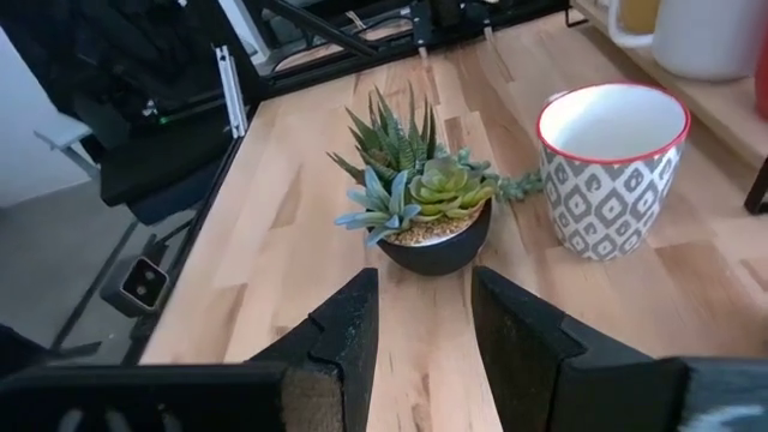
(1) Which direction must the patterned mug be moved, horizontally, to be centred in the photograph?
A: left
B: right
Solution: A: left
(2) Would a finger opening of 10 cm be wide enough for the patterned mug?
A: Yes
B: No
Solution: A: Yes
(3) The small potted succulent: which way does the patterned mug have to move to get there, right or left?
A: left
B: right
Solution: A: left
